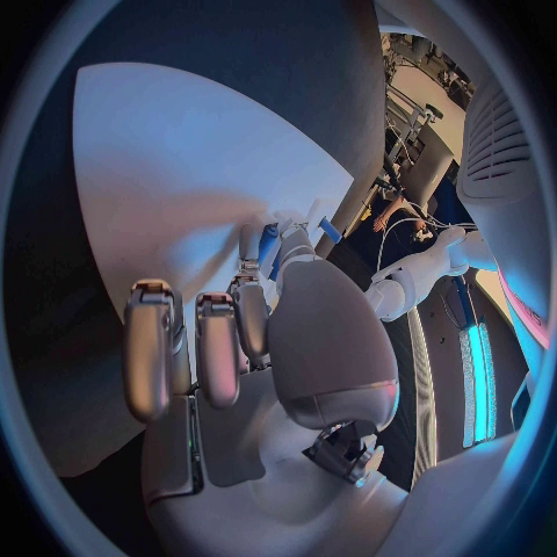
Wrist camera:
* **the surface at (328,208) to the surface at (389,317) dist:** 0.250 m
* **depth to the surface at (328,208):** 0.267 m
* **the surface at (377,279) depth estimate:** 0.354 m
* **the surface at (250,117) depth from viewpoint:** 0.067 m
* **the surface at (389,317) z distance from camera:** 0.307 m
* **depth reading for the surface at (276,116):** 0.077 m
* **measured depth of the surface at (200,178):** 0.070 m
